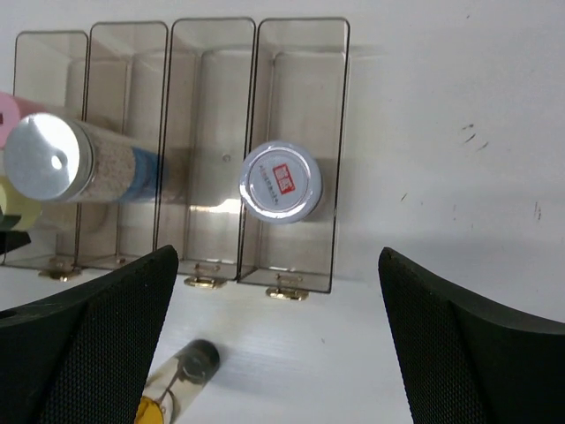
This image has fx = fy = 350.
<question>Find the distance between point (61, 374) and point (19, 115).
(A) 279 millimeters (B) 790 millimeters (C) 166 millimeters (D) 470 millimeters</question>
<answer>(A)</answer>
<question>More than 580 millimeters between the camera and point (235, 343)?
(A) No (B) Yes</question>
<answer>(A)</answer>
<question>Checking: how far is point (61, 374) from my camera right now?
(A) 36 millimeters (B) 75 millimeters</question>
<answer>(B)</answer>
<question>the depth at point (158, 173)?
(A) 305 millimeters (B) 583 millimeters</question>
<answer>(A)</answer>
